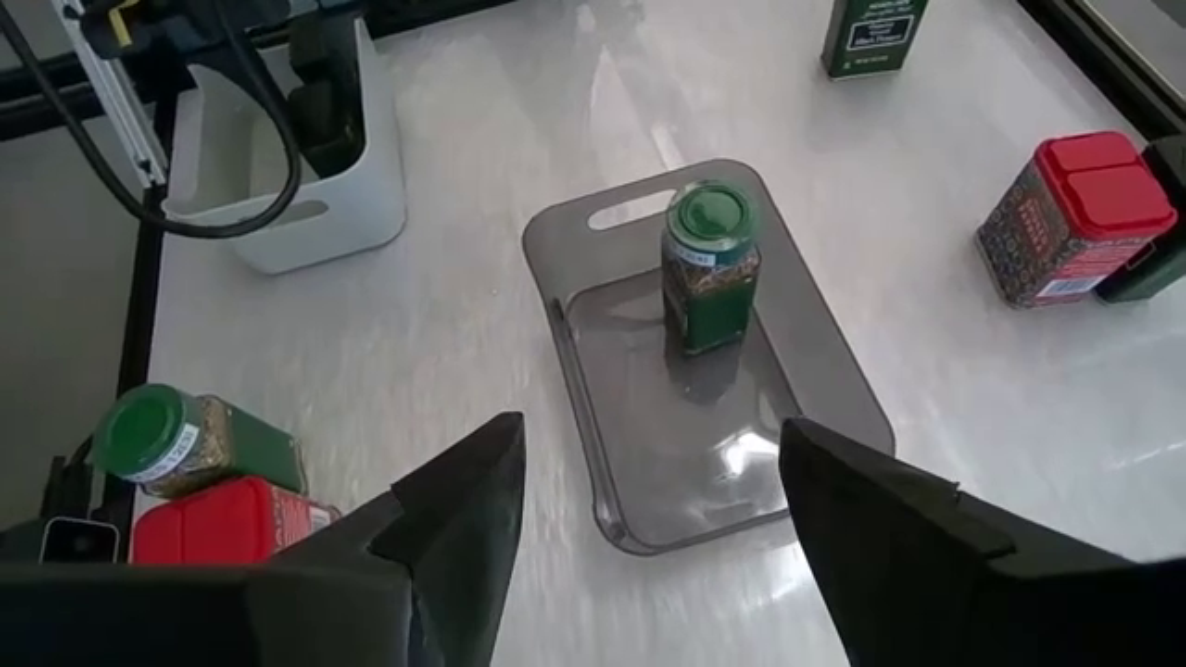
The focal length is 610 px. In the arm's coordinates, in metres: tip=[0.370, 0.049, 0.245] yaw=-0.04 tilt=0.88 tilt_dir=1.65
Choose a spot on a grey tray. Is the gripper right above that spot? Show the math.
Grey tray: pixel (681, 415)
Where the gripper would land: (677, 596)
Offset right in the image ≈ 0.009 m
Offset up in the image ≈ 0.100 m
Image right, in the arm's axes = (cos(yaw), sin(yaw)) = (cos(-0.04), sin(-0.04)) = (0.999, -0.040)
Image up, in the arm's axes = (-sin(yaw), cos(yaw)) = (0.040, 0.999)
Move = offset right × image right + offset up × image up = 0.009 × (0.999, -0.040) + 0.100 × (0.040, 0.999) = (0.013, 0.100) m
Goal = tip + move = (0.370, 0.049) + (0.013, 0.100) = (0.383, 0.149) m
Length of the move = √(0.013² + 0.100²) = 0.101 m
Lined up (within 0.02 m)? 0.101 ≥ 0.02, so no
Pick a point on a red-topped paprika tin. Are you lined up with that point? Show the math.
Red-topped paprika tin: pixel (1081, 212)
Where the gripper would land: (677, 596)
Offset right in the image ≈ 0.218 m
Offset up in the image ≈ 0.171 m
Image right, in the arm's axes = (cos(yaw), sin(yaw)) = (cos(-0.04), sin(-0.04)) = (0.999, -0.040)
Image up, in the arm's axes = (-sin(yaw), cos(yaw)) = (0.040, 0.999)
Move = offset right × image right + offset up × image up = 0.218 × (0.999, -0.040) + 0.171 × (0.040, 0.999) = (0.225, 0.162) m
Goal = tip + move = (0.370, 0.049) + (0.225, 0.162) = (0.595, 0.211) m
Length of the move = √(0.225² + 0.162²) = 0.277 m
Lined up (within 0.02 m)? 0.277 ≥ 0.02, so no
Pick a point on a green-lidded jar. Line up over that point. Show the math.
Green-lidded jar: pixel (178, 441)
Where the gripper would land: (677, 596)
Offset right in the image ≈ -0.225 m
Offset up in the image ≈ 0.056 m
Image right, in the arm's axes = (cos(yaw), sin(yaw)) = (cos(-0.04), sin(-0.04)) = (0.999, -0.040)
Image up, in the arm's axes = (-sin(yaw), cos(yaw)) = (0.040, 0.999)
Move = offset right × image right + offset up × image up = -0.225 × (0.999, -0.040) + 0.056 × (0.040, 0.999) = (-0.223, 0.065) m
Goal = tip + move = (0.370, 0.049) + (-0.223, 0.065) = (0.147, 0.114) m
Length of the move = √((-0.223)² + 0.065²) = 0.232 m
Lined up already (within 0.02 m)? 0.232 ≥ 0.02, so no
